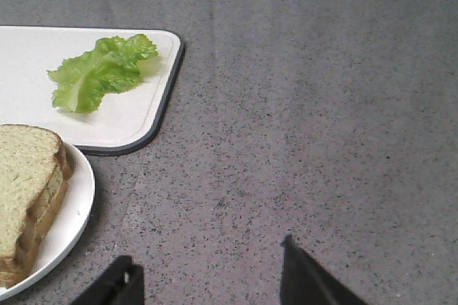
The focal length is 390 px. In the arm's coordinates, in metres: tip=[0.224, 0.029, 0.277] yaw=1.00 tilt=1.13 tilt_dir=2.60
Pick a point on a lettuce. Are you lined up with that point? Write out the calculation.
Lettuce: pixel (107, 69)
Spot straight below the gripper: below the image
Offset right in the image ~ -0.125 m
Offset up in the image ~ 0.352 m
Image right, in the arm's axes = (cos(yaw), sin(yaw)) = (cos(1.00), sin(1.00)) = (0.540, 0.841)
Image up, in the arm's axes = (-sin(yaw), cos(yaw)) = (-0.841, 0.540)
Move = offset right * image right + offset up * image up = -0.125 * (0.540, 0.841) + 0.352 * (-0.841, 0.540) = (-0.364, 0.085) m
Target = tip + move = (0.224, 0.029) + (-0.364, 0.085) = (-0.140, 0.114) m
Length of the move = sqrt((-0.364)**2 + 0.085**2) = 0.374 m
Lined up (within 0.02 m)? 0.374 >= 0.02, so no
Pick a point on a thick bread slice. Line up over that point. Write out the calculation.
Thick bread slice: pixel (10, 169)
Spot straight below the gripper: below the image
Offset right in the image ~ -0.176 m
Offset up in the image ~ 0.177 m
Image right, in the arm's axes = (cos(yaw), sin(yaw)) = (cos(1.00), sin(1.00)) = (0.540, 0.841)
Image up, in the arm's axes = (-sin(yaw), cos(yaw)) = (-0.841, 0.540)
Move = offset right * image right + offset up * image up = -0.176 * (0.540, 0.841) + 0.177 * (-0.841, 0.540) = (-0.244, -0.052) m
Target = tip + move = (0.224, 0.029) + (-0.244, -0.052) = (-0.020, -0.023) m
Length of the move = sqrt((-0.244)**2 + (-0.052)**2) = 0.249 m
Already lined up (within 0.02 m)? 0.249 >= 0.02, so no
